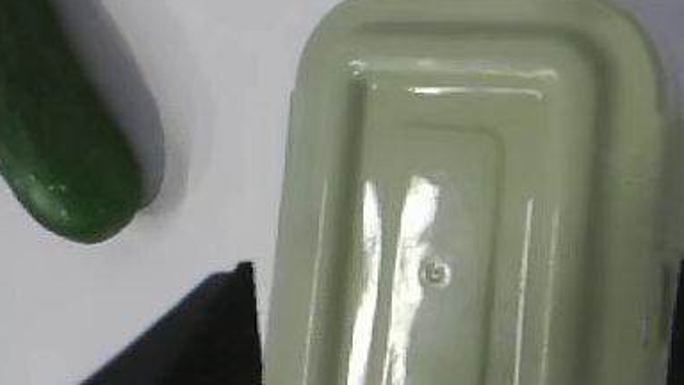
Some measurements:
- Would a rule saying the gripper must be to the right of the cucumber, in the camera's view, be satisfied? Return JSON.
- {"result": "yes"}
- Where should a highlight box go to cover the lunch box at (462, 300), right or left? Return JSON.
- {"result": "right"}
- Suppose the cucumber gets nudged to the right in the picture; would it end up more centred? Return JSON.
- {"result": "yes"}
